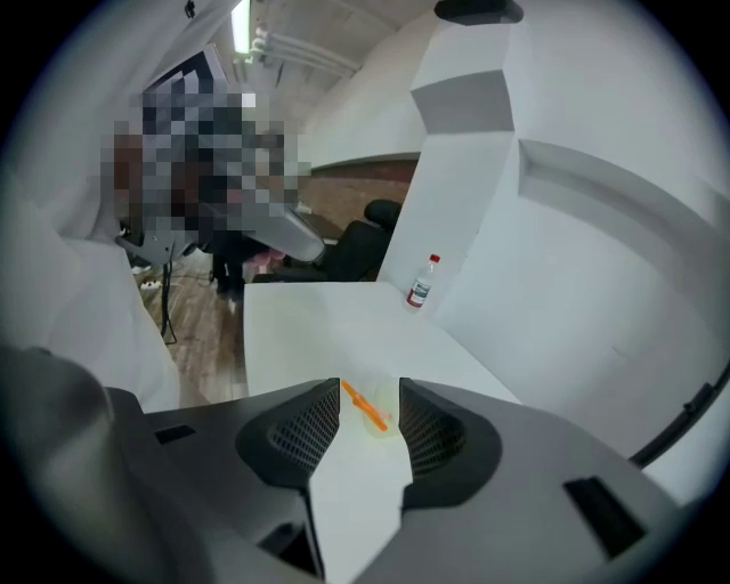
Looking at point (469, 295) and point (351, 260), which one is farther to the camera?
point (351, 260)

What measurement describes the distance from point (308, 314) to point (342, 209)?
1279mm

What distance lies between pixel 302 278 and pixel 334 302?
27.7cm

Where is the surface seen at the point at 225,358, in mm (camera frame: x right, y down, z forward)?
(-1162, 521, 1120)

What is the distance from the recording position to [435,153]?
530 mm

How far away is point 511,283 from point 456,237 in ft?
0.823

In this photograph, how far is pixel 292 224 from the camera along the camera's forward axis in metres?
0.115

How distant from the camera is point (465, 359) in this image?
0.479 m

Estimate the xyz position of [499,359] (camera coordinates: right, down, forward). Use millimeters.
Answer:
(483, 241, 527)

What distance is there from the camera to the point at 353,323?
0.496 meters

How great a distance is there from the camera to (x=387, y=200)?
958 millimetres

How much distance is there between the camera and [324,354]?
38.1 centimetres

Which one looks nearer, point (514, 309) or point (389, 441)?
point (389, 441)

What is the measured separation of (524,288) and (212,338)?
6.859 feet

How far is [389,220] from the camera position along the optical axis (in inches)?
35.68

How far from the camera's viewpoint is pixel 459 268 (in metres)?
0.516

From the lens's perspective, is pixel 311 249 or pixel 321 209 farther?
pixel 321 209

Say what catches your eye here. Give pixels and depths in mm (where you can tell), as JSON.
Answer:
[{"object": "small bottle", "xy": [421, 283], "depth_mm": 561}, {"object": "cup", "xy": [392, 430]}]
